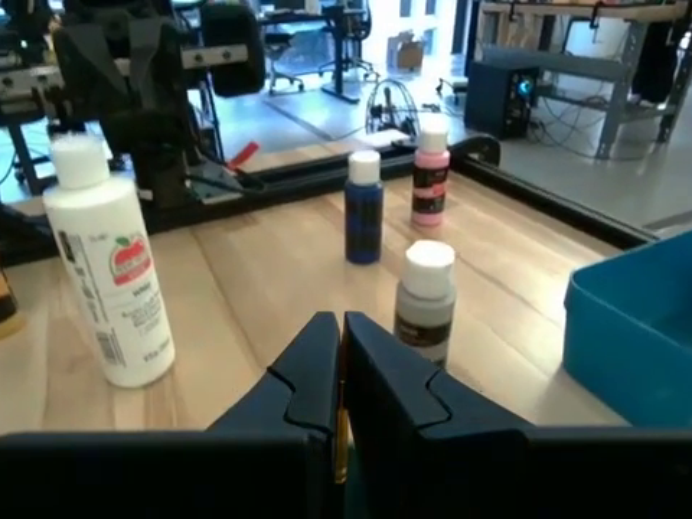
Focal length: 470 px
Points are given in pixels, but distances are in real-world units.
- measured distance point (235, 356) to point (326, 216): 23.3 cm
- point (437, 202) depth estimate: 48.7 cm
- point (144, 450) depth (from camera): 3.4 cm
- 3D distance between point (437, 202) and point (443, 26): 482.8 cm
